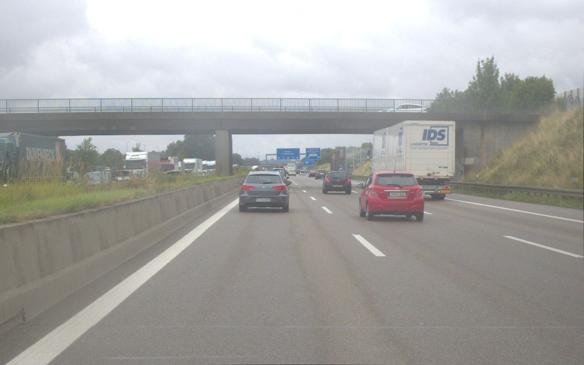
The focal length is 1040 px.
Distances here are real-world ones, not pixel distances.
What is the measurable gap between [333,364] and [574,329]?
10.3ft

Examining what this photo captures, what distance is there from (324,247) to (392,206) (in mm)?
8561

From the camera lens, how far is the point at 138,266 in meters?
16.7

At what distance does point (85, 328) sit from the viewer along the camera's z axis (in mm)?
10174

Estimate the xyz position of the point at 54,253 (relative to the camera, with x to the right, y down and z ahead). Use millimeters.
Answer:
(-2619, 828, 11614)

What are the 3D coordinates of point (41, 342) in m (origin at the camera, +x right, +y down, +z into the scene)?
(-2.22, 1.45, 9.29)

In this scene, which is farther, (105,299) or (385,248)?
(385,248)

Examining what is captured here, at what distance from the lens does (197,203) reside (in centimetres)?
2983

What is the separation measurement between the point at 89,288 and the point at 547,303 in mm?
5579

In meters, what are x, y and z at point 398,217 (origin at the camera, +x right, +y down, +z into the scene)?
(3.13, 1.10, 30.00)

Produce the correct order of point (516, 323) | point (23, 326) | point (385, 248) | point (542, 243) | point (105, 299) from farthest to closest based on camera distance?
1. point (542, 243)
2. point (385, 248)
3. point (105, 299)
4. point (516, 323)
5. point (23, 326)

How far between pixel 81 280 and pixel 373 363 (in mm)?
5162

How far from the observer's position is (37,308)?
10377 mm

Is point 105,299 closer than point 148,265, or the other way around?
point 105,299

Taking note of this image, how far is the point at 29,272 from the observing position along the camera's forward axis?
10.4 meters

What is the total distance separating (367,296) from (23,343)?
4.98 meters

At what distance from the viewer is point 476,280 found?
14811mm

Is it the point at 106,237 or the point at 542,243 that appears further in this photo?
the point at 542,243

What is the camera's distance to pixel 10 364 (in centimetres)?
831

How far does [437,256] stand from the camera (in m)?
18.9

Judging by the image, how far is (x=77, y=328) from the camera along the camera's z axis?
33.3 ft

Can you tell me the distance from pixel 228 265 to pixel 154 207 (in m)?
3.94

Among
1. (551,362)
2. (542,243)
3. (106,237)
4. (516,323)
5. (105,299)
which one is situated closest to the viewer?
(551,362)
